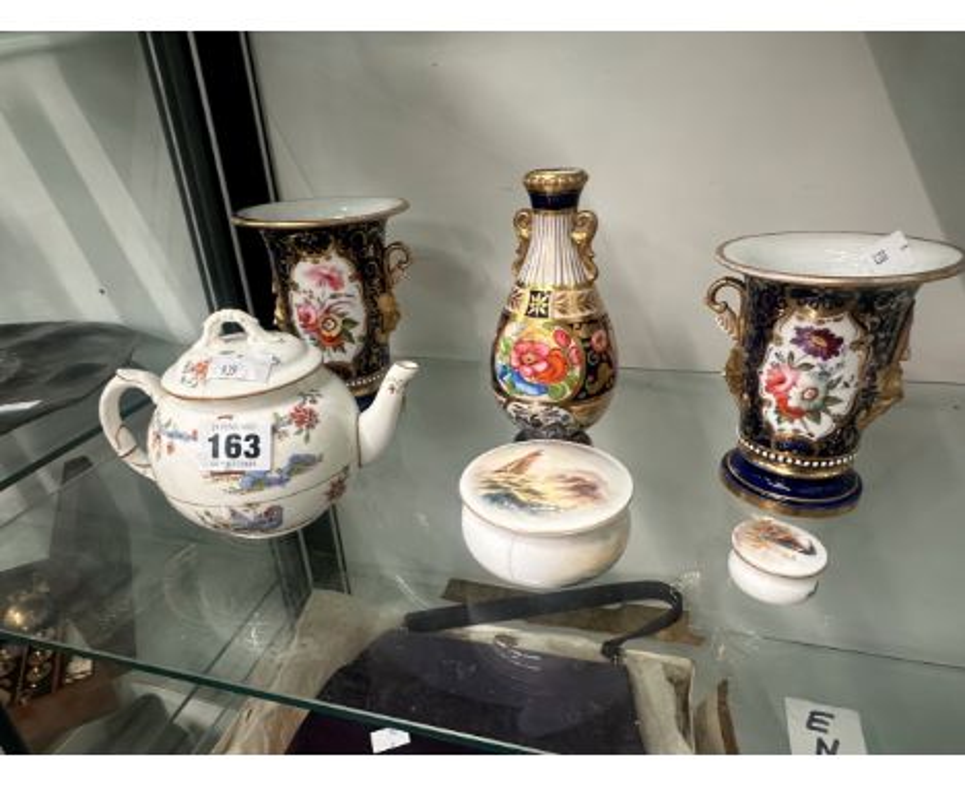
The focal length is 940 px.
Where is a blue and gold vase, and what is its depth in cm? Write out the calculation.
Pixel: (553, 316)
Edge pixels: (553, 436), (555, 170)
Size in pixels = sqrt((555 - 553)**2 + (436 - 170)**2) = 266 px
Real size ~ 17.4 cm
Depth = focal length * real size / size in pixels = 940 * 17.4 / 266 = 61.5 cm
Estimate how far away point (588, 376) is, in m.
0.612
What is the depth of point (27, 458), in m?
0.690
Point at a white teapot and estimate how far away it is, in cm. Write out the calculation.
Pixel: (254, 430)
Edge pixels: (102, 425), (390, 430)
Size in pixels = sqrt((390 - 102)**2 + (430 - 425)**2) = 288 px
Real size ~ 16.9 cm
Depth = focal length * real size / size in pixels = 940 * 16.9 / 288 = 55.2 cm
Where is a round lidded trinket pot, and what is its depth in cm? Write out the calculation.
Pixel: (545, 512)
Edge pixels: (462, 510), (627, 512)
Size in pixels = sqrt((627 - 462)**2 + (512 - 510)**2) = 165 px
Real size ~ 9.3 cm
Depth = focal length * real size / size in pixels = 940 * 9.3 / 165 = 53.0 cm
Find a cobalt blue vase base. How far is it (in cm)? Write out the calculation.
Pixel: (790, 489)
Edge pixels: (720, 475), (856, 502)
Size in pixels = sqrt((856 - 720)**2 + (502 - 475)**2) = 139 px
Real size ~ 8.9 cm
Depth = focal length * real size / size in pixels = 940 * 8.9 / 139 = 60.2 cm
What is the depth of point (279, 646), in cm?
59.3
